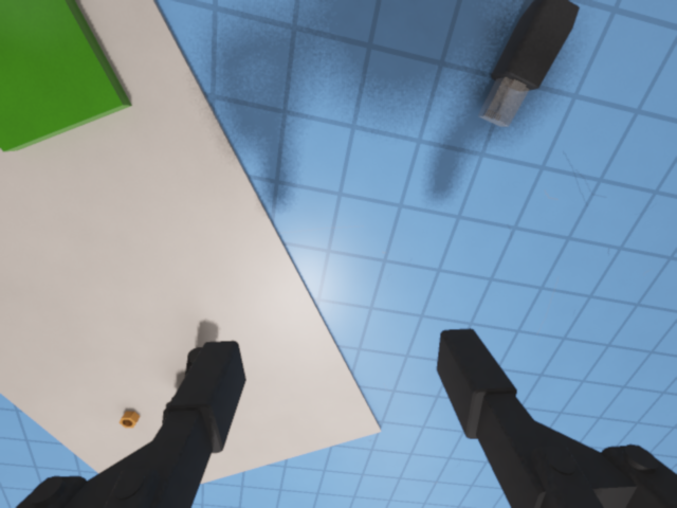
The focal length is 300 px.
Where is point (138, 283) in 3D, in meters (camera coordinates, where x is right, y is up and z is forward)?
(-0.107, -0.015, 0.159)

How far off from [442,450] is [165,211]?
0.809 ft

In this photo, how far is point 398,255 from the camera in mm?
158

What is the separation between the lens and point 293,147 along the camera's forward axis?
13.5 centimetres

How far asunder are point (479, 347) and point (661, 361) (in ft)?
0.66

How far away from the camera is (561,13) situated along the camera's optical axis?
0.10 metres

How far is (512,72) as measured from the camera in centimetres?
11.2

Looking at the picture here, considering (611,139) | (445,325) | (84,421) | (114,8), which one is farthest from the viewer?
(84,421)

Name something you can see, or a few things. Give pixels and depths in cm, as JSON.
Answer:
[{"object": "plug", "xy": [528, 57], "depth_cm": 11.0}, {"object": "tile", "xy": [51, 73], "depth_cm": 11.4}, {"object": "nut", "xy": [129, 419], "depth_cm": 19.3}]

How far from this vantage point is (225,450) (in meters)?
0.21

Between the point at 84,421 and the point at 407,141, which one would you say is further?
the point at 84,421

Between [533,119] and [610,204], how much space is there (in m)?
0.06

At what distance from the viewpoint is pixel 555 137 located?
0.444ft

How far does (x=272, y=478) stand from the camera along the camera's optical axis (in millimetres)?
234

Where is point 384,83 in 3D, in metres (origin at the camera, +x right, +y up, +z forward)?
(0.019, 0.072, 0.125)

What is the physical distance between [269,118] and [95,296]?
0.13 metres

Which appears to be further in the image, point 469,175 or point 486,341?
point 486,341

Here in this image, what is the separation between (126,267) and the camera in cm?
15.5
